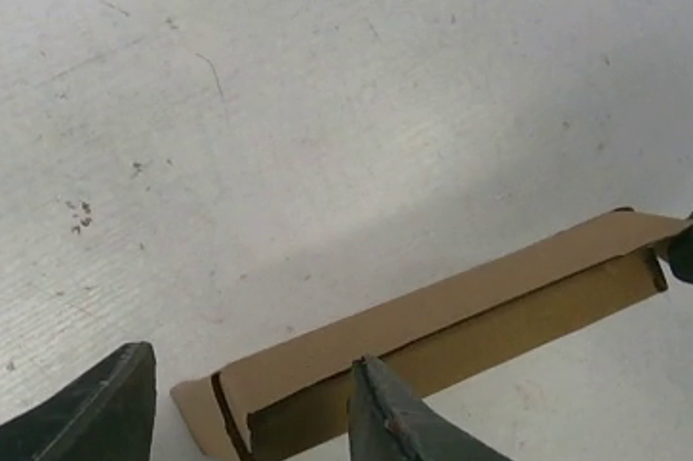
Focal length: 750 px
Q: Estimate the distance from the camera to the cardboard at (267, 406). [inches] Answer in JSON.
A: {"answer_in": 7.0}
